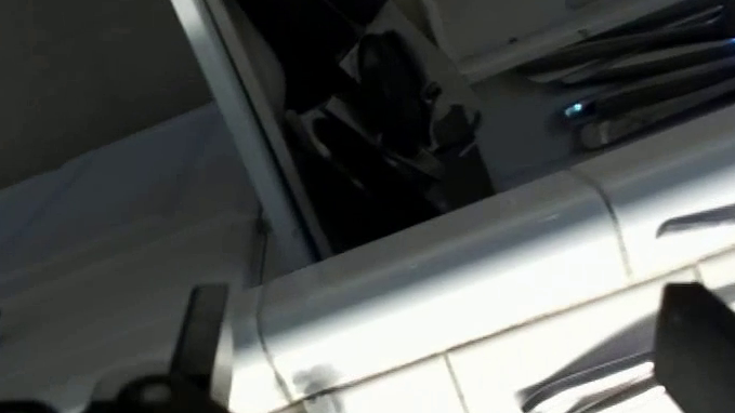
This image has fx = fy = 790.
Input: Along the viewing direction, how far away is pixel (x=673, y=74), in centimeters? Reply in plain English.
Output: Seen from the camera, pixel (x=673, y=74) lies at a depth of 48.8 cm.
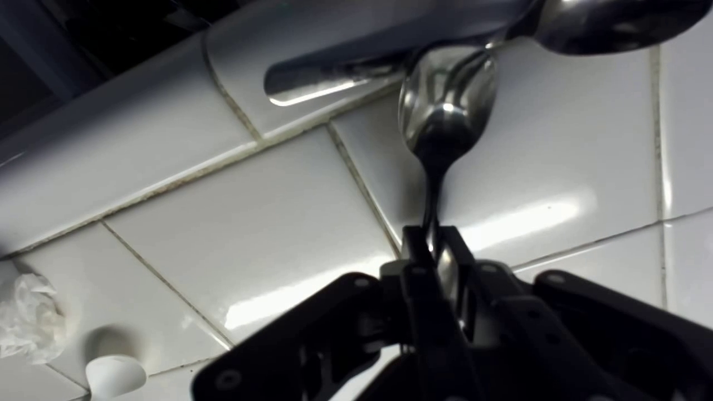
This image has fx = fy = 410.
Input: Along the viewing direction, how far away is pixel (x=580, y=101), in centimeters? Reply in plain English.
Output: Seen from the camera, pixel (x=580, y=101) lies at a depth of 15.0 cm.
